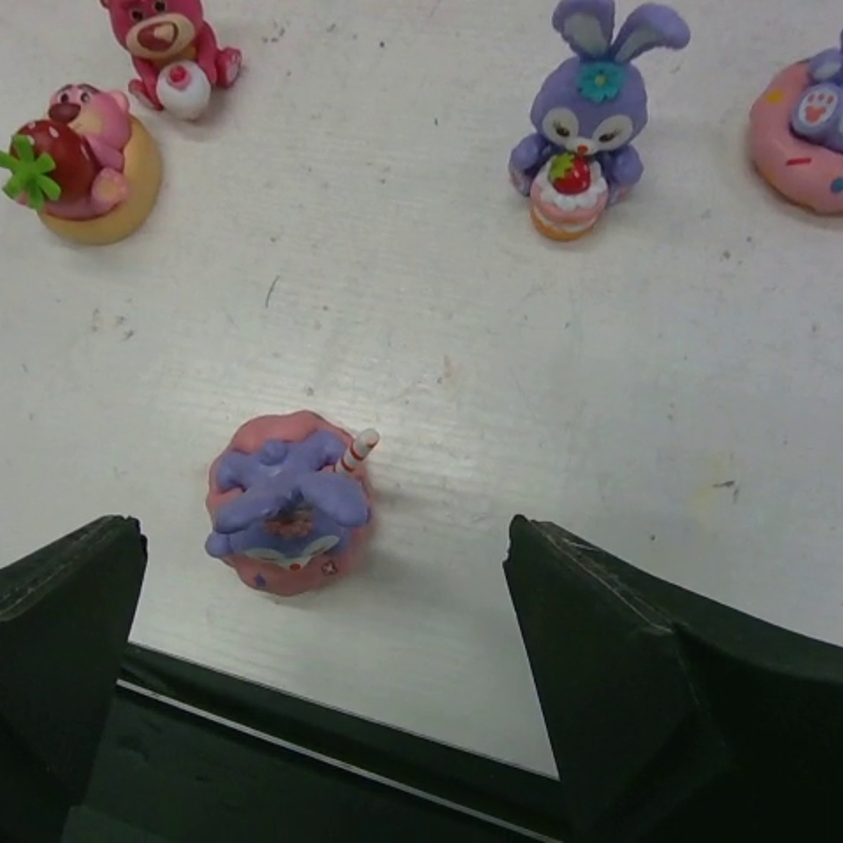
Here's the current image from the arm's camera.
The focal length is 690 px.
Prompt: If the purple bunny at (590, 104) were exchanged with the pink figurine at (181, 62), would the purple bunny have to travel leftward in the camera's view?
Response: yes

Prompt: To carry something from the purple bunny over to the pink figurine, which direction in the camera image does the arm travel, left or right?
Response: left

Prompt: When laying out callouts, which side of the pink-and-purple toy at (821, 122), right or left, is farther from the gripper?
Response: right

